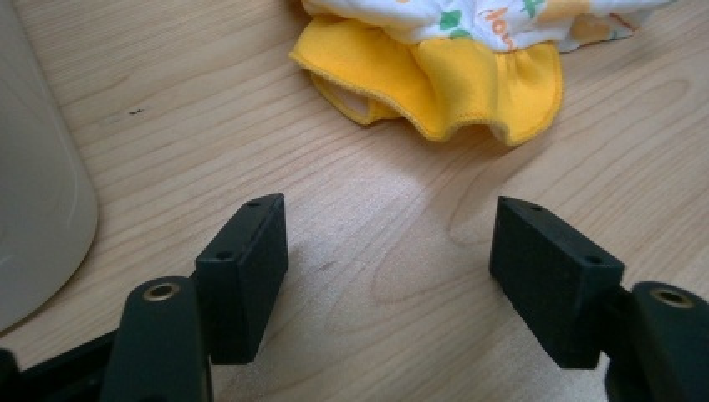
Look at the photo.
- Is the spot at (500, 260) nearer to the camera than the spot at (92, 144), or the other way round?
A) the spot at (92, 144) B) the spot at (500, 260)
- B
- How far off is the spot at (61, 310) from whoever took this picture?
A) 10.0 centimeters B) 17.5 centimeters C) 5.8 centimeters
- A
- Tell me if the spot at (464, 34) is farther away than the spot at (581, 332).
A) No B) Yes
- B
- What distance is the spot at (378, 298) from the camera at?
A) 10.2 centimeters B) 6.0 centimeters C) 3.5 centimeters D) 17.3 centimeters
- A
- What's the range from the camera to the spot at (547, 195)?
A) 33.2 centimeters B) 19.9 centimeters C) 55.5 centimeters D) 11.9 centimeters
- D
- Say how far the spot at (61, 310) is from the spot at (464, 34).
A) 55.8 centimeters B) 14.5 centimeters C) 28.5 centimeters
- B
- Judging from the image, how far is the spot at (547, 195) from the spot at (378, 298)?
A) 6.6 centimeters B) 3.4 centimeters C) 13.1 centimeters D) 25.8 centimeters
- A
